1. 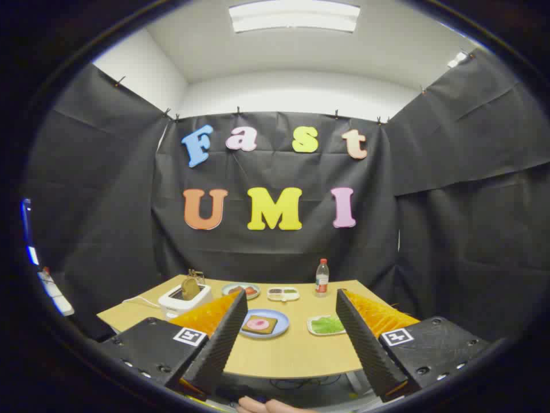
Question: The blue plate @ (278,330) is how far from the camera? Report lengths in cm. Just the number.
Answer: 46.4

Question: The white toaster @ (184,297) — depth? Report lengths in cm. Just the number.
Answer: 41.8

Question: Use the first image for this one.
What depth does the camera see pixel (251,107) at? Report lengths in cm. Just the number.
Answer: 133.7

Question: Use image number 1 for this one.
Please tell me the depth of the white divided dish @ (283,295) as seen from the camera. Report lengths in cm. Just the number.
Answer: 80.5

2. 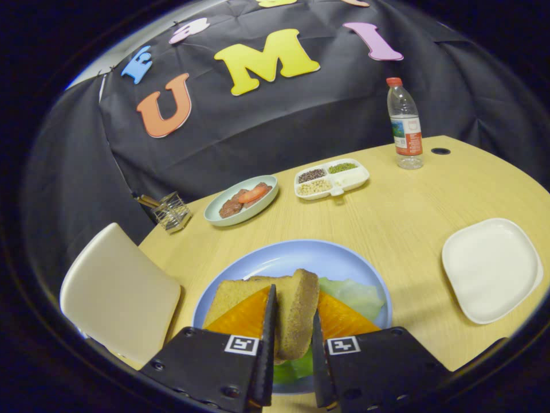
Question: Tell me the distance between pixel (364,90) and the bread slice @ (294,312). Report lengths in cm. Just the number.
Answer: 74.4

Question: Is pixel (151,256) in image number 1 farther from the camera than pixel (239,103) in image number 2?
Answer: yes

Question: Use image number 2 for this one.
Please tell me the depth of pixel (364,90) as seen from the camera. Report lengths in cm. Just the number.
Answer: 47.9

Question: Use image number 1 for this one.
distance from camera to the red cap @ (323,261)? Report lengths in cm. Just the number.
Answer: 79.6

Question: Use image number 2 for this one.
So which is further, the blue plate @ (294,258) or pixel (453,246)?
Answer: blue plate @ (294,258)

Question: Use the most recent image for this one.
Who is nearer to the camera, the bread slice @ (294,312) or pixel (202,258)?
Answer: bread slice @ (294,312)

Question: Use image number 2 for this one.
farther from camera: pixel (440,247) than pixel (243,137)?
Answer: no

